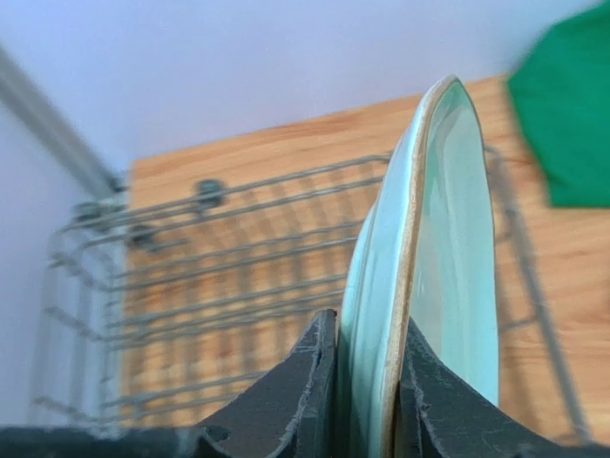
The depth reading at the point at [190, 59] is 622 mm.
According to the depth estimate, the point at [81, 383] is 575 mm from the camera.
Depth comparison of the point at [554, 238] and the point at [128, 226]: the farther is the point at [128, 226].
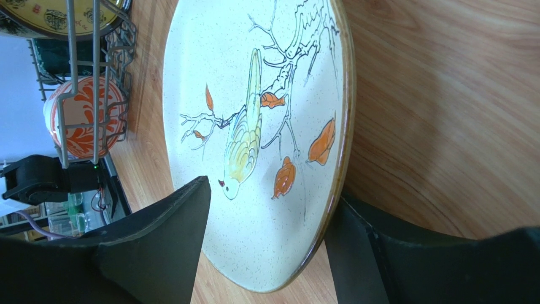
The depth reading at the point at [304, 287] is 174 mm.
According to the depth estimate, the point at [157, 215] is 90 mm from the camera.
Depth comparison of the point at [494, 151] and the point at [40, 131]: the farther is the point at [40, 131].
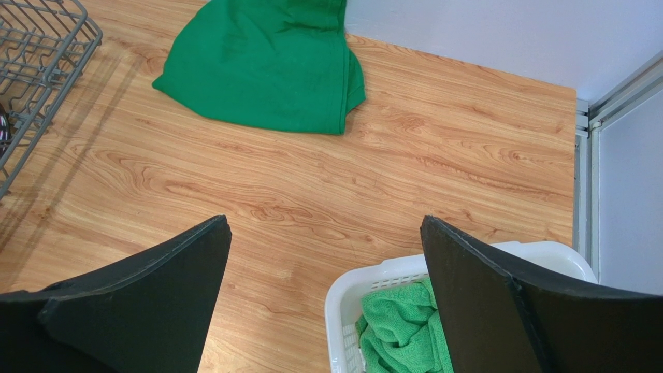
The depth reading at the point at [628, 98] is 487 mm.
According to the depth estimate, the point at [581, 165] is 499 mm from the camera.
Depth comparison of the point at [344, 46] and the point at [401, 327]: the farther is the point at [344, 46].
